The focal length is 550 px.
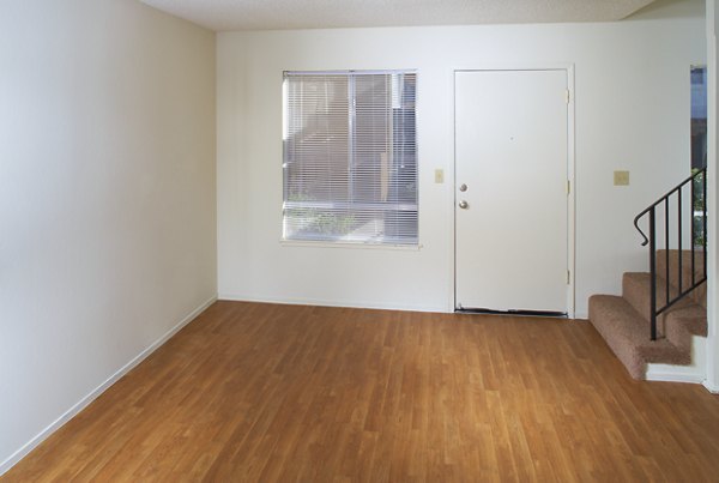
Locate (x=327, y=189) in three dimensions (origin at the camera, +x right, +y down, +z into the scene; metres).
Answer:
(-0.28, -0.45, 4.79)

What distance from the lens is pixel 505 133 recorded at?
446 cm

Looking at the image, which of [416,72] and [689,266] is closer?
[689,266]

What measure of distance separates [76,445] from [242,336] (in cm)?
160

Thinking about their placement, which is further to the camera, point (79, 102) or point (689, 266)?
point (689, 266)

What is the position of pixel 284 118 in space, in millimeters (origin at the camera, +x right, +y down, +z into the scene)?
(-651, -1073, 4773)

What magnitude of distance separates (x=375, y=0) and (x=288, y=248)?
7.24ft

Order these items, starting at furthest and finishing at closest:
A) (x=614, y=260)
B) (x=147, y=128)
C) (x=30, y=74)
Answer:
(x=614, y=260)
(x=147, y=128)
(x=30, y=74)

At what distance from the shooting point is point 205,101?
182 inches

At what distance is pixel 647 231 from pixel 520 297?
3.62ft

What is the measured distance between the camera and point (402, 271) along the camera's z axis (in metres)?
4.73

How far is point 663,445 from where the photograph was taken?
2.57m

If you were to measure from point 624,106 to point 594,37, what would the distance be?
582 mm

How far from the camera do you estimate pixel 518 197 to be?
4.49 meters

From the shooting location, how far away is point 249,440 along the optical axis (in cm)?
262

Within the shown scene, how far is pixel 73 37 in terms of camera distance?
2865 millimetres

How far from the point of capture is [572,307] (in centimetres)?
449

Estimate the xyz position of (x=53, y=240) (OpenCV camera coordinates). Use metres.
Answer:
(-1.52, -0.01, 2.72)

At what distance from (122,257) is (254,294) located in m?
1.72

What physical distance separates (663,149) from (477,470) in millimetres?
3139

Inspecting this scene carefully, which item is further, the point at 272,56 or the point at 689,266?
the point at 272,56

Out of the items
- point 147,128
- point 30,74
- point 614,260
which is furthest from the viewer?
point 614,260

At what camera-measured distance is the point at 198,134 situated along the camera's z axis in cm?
450
